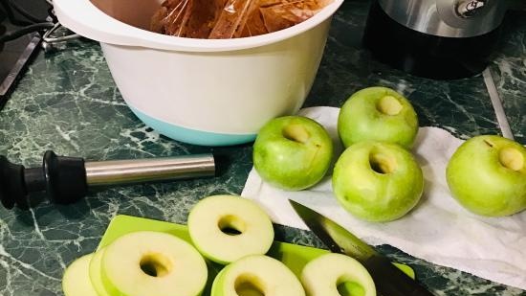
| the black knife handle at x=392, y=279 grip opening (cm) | 2.5 |
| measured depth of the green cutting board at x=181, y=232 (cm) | 81.2 |
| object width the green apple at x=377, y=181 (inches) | 3.0 |
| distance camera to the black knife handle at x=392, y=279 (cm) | 77.9 |
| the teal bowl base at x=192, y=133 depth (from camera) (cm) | 85.7 |
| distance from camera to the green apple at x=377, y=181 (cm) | 79.0 |
